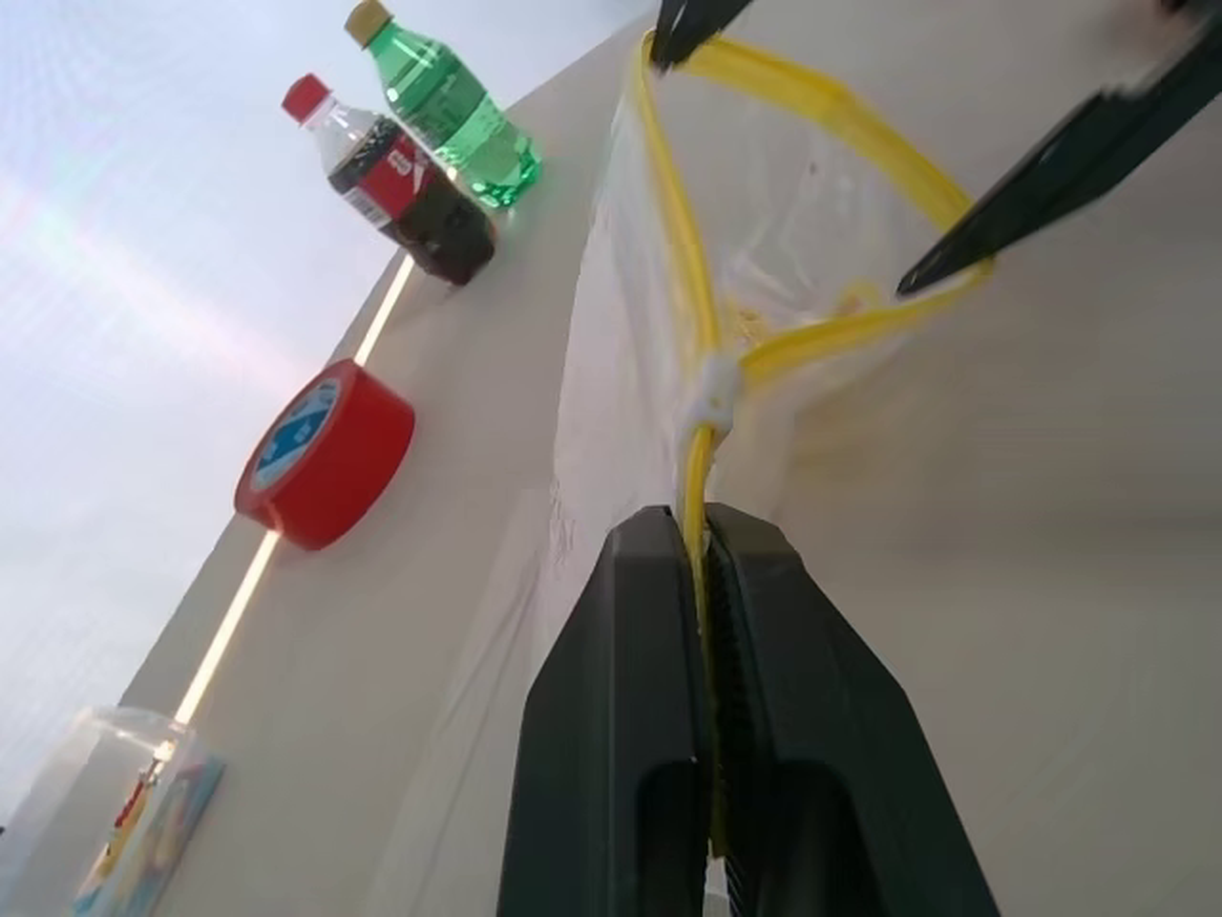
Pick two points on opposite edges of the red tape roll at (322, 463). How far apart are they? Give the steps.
Real size ≈ 10.2 cm
Edges: (275, 529), (381, 384)
Size in the image = sqrt((381 - 275)^2 + (529 - 384)^2) = 180 px
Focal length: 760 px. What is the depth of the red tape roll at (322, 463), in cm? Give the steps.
Depth = focal length * real size / size in the image = 760 * 10.2 / 180 = 43.1 cm
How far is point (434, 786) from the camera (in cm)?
24.2
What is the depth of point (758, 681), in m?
0.064
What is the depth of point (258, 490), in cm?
42.8
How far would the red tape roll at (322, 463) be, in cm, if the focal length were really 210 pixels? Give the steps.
Depth = focal length * real size / size in the image = 210 * 10.2 / 180 = 11.9 cm
